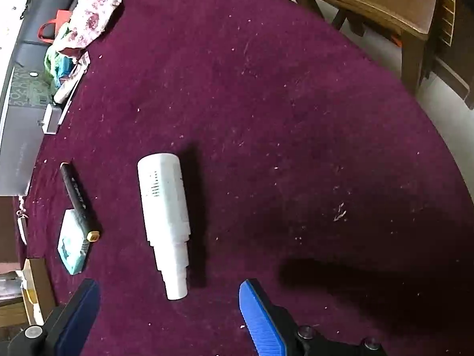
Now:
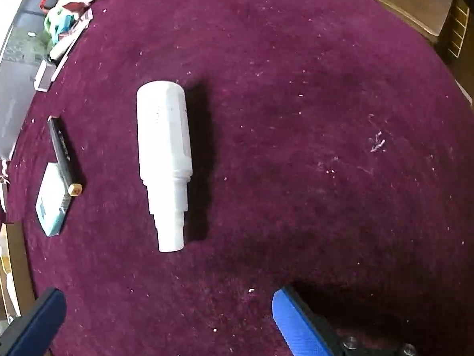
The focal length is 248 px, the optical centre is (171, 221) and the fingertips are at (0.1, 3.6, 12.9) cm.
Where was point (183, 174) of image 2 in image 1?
[181, 239]
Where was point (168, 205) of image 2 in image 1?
[171, 265]
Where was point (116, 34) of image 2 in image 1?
[113, 85]
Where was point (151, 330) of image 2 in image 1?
out of view
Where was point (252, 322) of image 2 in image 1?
[247, 351]
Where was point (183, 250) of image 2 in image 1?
[189, 295]
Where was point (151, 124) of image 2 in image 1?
[151, 198]
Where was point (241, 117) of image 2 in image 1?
[227, 183]
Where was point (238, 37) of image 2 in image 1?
[221, 102]
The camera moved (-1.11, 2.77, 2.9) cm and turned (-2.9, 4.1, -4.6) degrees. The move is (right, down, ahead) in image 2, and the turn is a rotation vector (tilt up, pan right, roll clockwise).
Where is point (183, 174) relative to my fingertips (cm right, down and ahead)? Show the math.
Same point in image 1: (181, 239)
Lens distortion: small
Without the rotation = (181, 239) rotated by (2.9, -4.1, 4.6) degrees = (162, 226)
Parallax in y = 226 − 174 = 52 px
Pixels from centre = 226 − 221 = 5 px
Depth = (focal length × move down − pixels from centre × move ahead) ÷ parallax = (248 × 2.77 − 5 × 2.9) ÷ 52 = (686.96 − 14.5) ÷ 52 = 672.46 ÷ 52 = 12.9 cm
Right of the camera = (x − centre x) × depth ÷ focal length = (183 − 171) × 12.9 ÷ 248 = 0.6 cm
Down from the camera = (y − centre y) × depth ÷ focal length = (174 − 221) × 12.9 ÷ 248 = -2.4 cm
From the fingertips = (right, down, depth) − fingertips = (0.6, -2.4, 12.9) − (0.1, 3.6, 12.9) = (0.5, -6.0, 0.0) cm
Between the fingers? no
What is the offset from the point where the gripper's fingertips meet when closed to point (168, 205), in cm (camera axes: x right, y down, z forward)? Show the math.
Same point in image 1: (171, 265)
Lens distortion: small
Without the rotation = (171, 265) rotated by (2.9, -4.1, 4.6) degrees = (150, 251)
Parallax in y = 251 − 205 = 46 px
Pixels from centre = 251 − 221 = 30 px
Depth = (focal length × move down − pixels from centre × move ahead) ÷ parallax = (248 × 2.77 − 30 × 2.9) ÷ 46 = (686.96 − 87) ÷ 46 = 599.96 ÷ 46 = 13.0 cm
Right of the camera = (x − centre x) × depth ÷ focal length = (168 − 171) × 13.0 ÷ 248 = -0.2 cm
Down from the camera = (y − centre y) × depth ÷ focal length = (205 − 221) × 13.0 ÷ 248 = -0.8 cm
From the fingertips = (right, down, depth) − fingertips = (-0.2, -0.8, 13.0) − (0.1, 3.6, 12.9) = (-0.3, -4.4, 0.1) cm
Between the fingers? no
